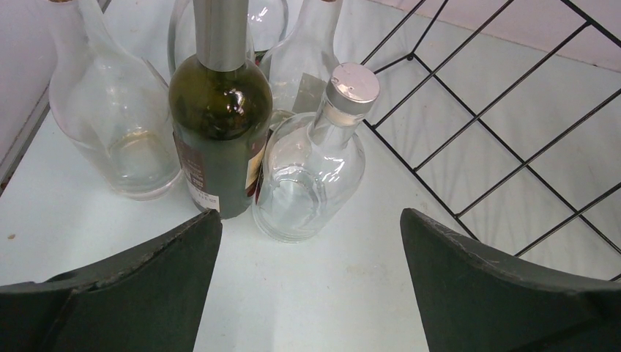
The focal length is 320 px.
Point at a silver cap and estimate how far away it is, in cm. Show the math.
Location: (220, 15)
Opposite edges: (196, 35), (246, 35)
Apparent span = 246 - 196 = 50 px
True span ≈ 2.6 cm
Depth = focal length · true span / apparent span = 320 · 2.6 / 50 = 16.6 cm
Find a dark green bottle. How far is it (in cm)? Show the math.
Location: (220, 94)
Opposite edges: (170, 109), (271, 109)
Apparent span = 271 - 170 = 101 px
True span ≈ 6.8 cm
Depth = focal length · true span / apparent span = 320 · 6.8 / 101 = 21.5 cm
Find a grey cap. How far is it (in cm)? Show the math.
Location: (352, 89)
Opposite edges: (331, 77), (375, 99)
Apparent span = √((375 - 331)² + (99 - 77)²) = 49 px
True span ≈ 3.0 cm
Depth = focal length · true span / apparent span = 320 · 3.0 / 49 = 19.6 cm
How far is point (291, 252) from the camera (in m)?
0.376
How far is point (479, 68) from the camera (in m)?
0.625
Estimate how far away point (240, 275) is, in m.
0.351
